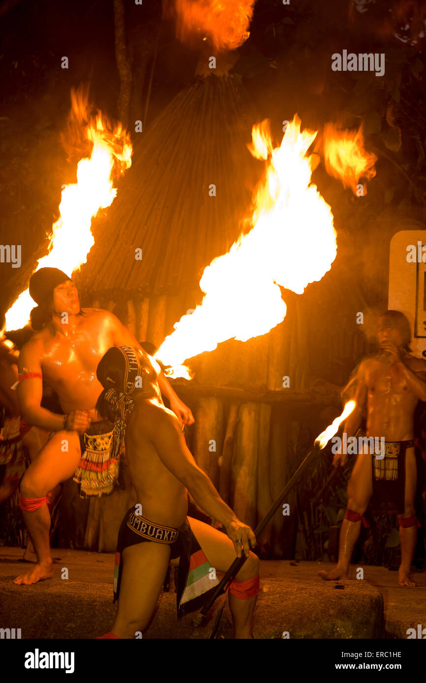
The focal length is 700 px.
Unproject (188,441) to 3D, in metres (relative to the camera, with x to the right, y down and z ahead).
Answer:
(-0.22, 0.90, 6.38)

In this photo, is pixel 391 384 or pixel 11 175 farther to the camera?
pixel 11 175

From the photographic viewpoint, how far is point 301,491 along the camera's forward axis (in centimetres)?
648

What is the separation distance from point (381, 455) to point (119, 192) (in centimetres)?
364

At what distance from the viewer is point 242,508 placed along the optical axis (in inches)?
243

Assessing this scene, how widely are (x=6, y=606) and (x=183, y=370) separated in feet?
6.32

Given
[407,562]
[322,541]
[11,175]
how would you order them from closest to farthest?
[407,562], [322,541], [11,175]

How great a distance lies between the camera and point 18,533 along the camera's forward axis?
6.54m

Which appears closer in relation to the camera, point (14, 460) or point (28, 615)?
point (28, 615)

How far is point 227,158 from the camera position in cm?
701

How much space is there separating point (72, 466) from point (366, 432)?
2395 millimetres

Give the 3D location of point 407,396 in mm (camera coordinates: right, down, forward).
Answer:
(1569, 442, 5684)

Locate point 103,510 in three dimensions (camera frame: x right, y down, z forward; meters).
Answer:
(-0.96, 1.49, 6.21)

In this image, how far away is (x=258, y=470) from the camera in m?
6.29

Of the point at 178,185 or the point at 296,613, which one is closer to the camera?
the point at 296,613

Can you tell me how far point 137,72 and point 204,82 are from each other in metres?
1.32

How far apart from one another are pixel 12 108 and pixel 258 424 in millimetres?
4801

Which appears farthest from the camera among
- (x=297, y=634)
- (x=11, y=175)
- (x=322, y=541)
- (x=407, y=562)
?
(x=11, y=175)

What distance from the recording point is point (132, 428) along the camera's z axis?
12.2 ft

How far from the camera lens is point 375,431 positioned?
5.72 metres

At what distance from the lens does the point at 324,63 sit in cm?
747

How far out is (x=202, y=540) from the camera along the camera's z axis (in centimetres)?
381

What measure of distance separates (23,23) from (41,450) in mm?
5772
